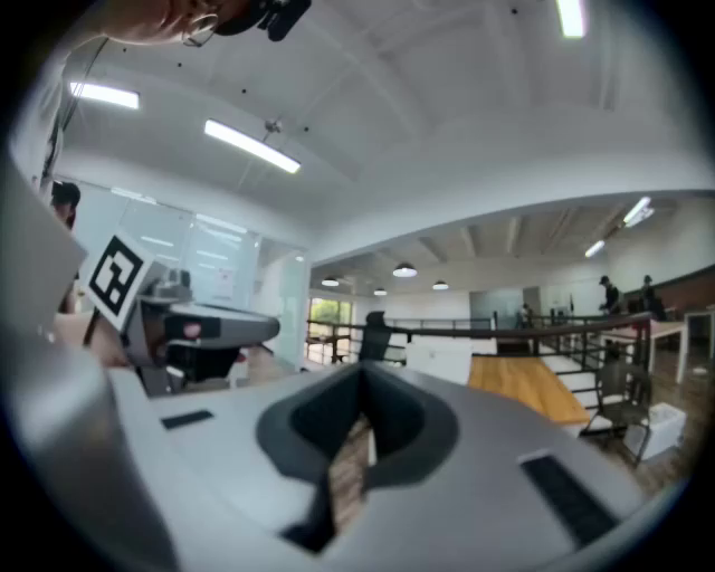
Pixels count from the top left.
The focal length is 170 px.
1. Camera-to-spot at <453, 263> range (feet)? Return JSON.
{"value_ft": 22.0}
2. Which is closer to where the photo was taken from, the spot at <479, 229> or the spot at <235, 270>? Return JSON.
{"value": "spot at <235, 270>"}
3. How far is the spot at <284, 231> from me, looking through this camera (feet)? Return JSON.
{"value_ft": 9.8}
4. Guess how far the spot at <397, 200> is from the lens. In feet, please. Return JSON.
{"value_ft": 7.3}
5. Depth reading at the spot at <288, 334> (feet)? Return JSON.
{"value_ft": 10.1}
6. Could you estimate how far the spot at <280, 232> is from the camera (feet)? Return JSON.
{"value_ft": 9.6}
